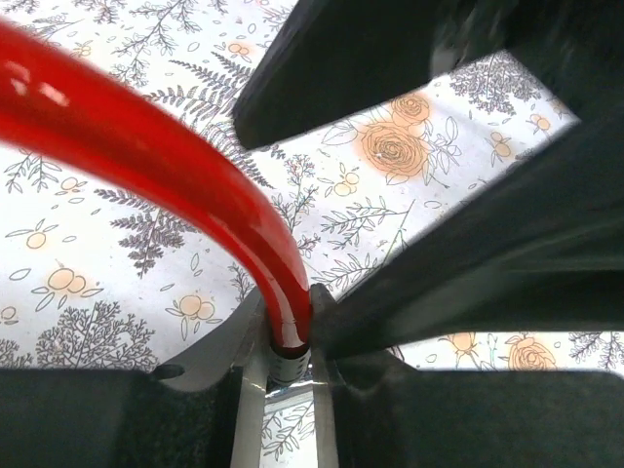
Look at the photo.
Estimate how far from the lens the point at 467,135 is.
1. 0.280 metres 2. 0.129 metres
1. 0.280 metres
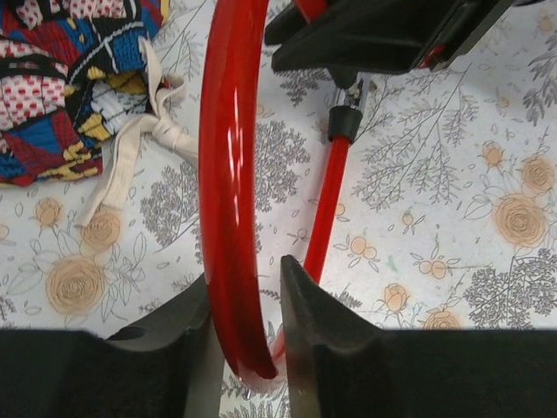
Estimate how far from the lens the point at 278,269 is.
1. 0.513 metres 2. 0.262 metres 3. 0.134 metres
2. 0.262 metres
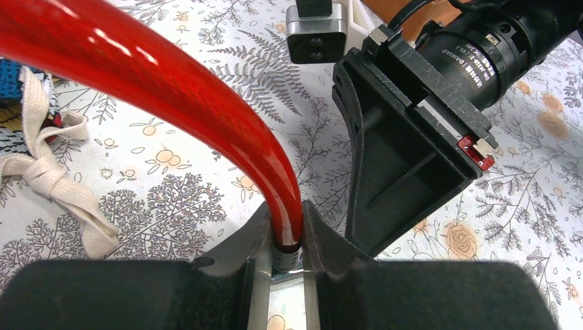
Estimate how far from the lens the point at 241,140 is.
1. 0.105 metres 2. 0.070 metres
2. 0.070 metres
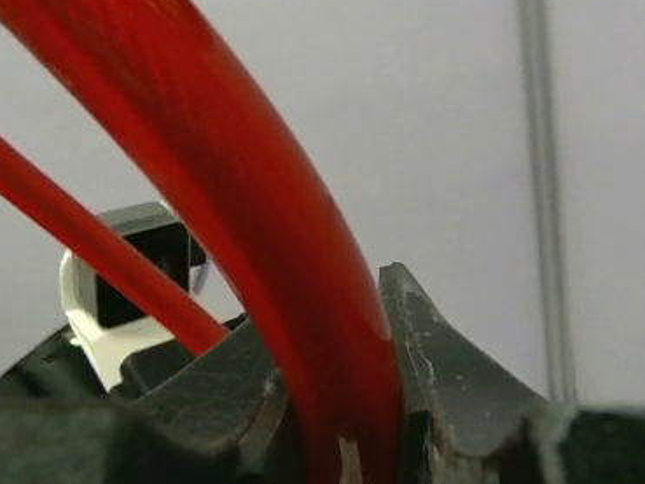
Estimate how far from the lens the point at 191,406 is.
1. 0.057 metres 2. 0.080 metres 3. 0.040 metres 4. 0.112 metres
2. 0.080 metres
